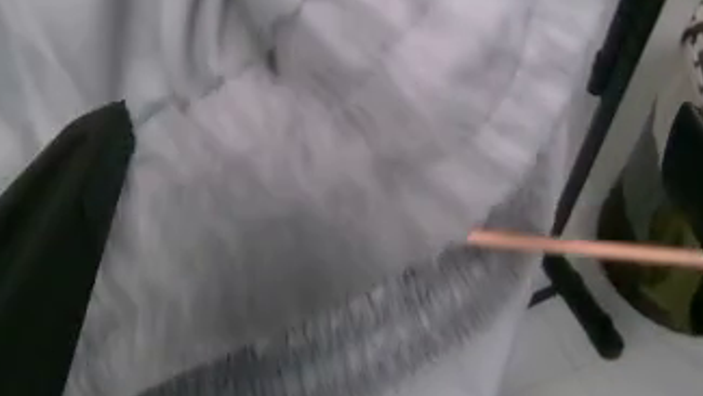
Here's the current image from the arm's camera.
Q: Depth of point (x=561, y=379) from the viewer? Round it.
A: The camera is 115 cm from point (x=561, y=379).
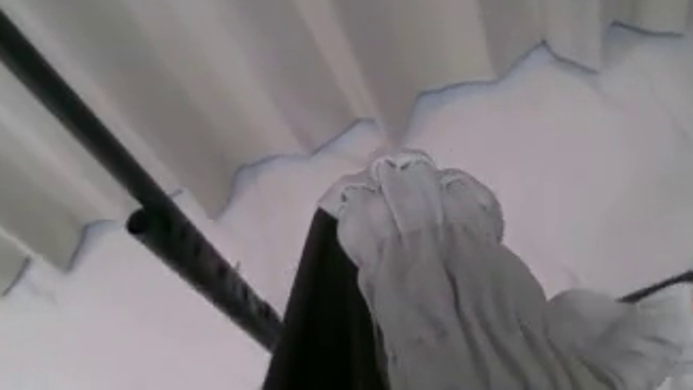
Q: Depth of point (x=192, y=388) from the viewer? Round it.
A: The camera is 128 cm from point (x=192, y=388).
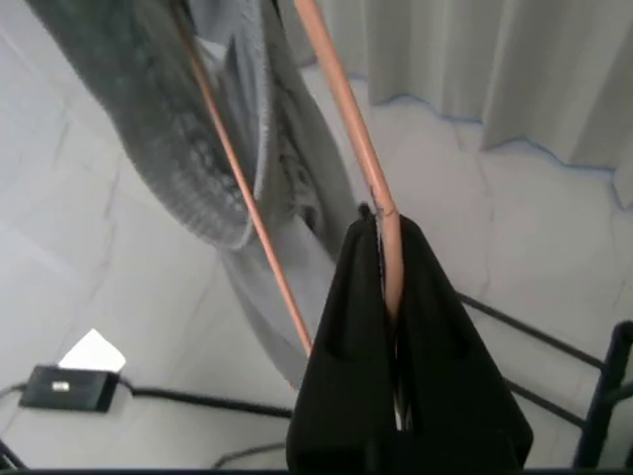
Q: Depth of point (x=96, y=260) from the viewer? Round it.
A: The camera is 128 cm from point (x=96, y=260).
